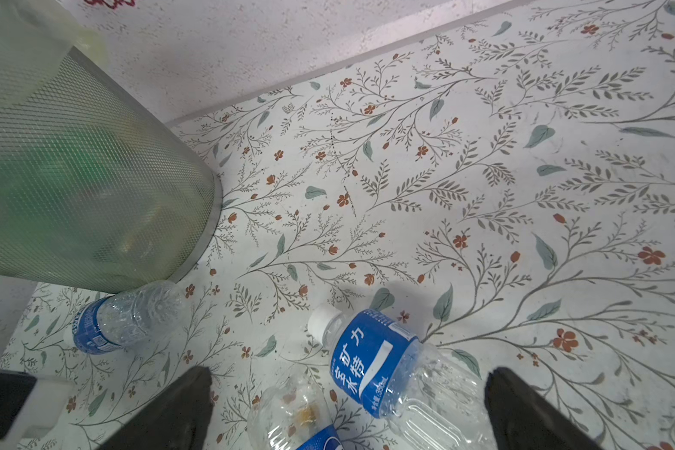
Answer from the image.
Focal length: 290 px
I need to point straight at the blue-capped bottle at (299, 441). How much left/right, how much up/down? Roughly is fine. Reply in plain English.
The offset is 41mm left and 155mm down.
In which lateral direction, left or right, does the white-capped bottle at (374, 362) sit relative to the gripper? Reply in plain English.
It's right for the white-capped bottle at (374, 362).
Given the gripper's current pointing direction, how far ahead of the fingertips is the white-capped bottle at (374, 362)? Roughly is fine. Reply in plain English.
81mm in the pointing direction.
What's the approach-axis offset to the blue-capped bottle at (299, 441) from the fingertips? Roughly is fine. Reply in plain English.
About 66mm, forward only.
